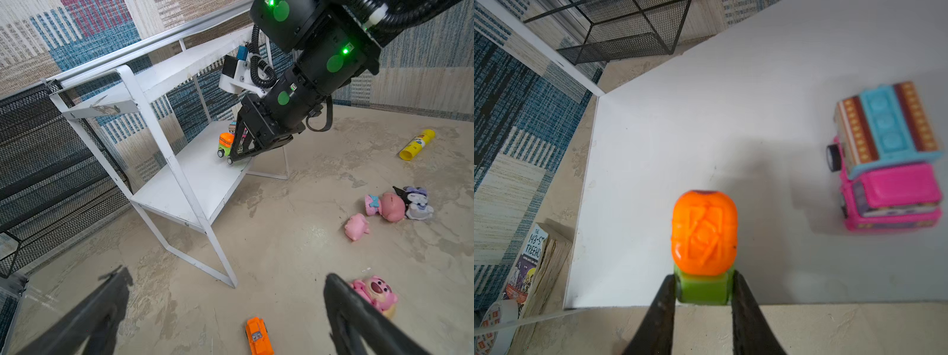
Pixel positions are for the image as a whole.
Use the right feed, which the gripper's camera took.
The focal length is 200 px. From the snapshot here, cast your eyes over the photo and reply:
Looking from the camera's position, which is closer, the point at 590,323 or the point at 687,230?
the point at 687,230

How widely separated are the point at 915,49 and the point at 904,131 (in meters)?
0.074

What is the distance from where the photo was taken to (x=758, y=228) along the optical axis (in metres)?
0.113

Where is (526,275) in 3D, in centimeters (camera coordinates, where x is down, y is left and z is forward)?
(18.6, 37.2, 39.3)

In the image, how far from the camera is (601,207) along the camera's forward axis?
168mm

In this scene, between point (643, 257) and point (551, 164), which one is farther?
point (551, 164)

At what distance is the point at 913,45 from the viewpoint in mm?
111

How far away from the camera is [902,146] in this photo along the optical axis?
7.2 centimetres

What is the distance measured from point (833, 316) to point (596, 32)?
70.6cm

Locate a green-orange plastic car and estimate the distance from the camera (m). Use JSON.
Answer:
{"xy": [704, 234], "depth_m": 0.072}

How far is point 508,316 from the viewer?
1.156ft

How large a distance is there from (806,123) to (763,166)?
0.035m

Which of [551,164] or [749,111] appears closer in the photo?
[749,111]

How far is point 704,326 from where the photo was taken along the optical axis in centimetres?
26.1

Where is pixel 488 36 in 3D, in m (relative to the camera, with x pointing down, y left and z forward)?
(-0.294, 0.495, 0.423)

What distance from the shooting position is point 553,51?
0.180 meters

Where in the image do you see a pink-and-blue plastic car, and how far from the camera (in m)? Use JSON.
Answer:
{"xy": [889, 159], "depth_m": 0.072}

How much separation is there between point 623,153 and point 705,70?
0.099m

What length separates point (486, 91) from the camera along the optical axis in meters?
0.433
